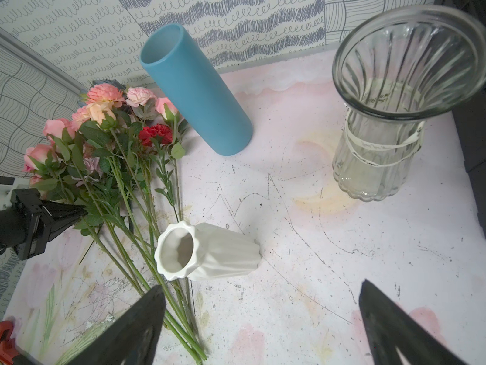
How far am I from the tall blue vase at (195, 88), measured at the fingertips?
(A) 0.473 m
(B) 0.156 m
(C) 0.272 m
C
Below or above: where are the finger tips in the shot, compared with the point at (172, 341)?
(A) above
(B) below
A
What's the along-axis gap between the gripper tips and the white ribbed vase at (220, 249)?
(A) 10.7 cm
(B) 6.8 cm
A
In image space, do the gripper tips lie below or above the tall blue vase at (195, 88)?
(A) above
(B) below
B
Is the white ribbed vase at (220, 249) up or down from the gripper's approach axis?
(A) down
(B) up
A
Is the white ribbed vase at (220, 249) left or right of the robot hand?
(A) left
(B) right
A
